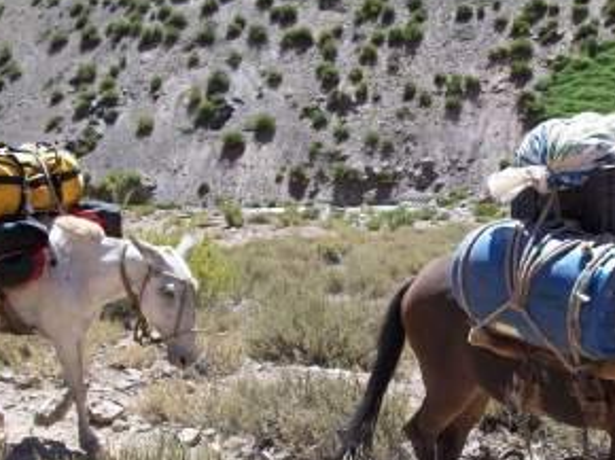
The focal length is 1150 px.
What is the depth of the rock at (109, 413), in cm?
852.3
